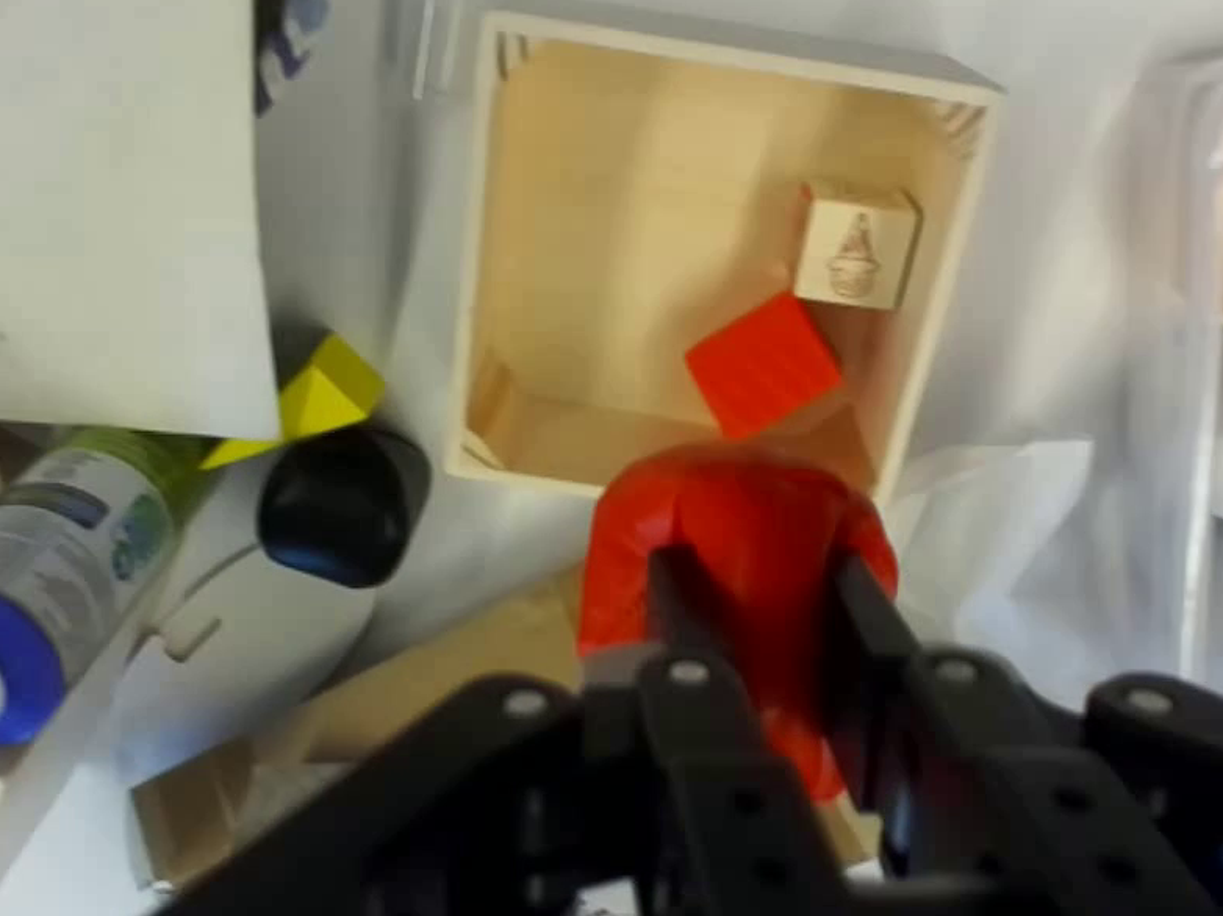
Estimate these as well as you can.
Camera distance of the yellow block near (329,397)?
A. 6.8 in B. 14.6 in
B

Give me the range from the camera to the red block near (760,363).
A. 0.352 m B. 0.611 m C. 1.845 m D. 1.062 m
A

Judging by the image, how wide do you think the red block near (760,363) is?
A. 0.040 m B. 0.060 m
A

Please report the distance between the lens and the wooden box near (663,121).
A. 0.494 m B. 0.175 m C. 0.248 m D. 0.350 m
D

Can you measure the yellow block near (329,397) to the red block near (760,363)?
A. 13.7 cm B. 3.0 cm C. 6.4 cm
A

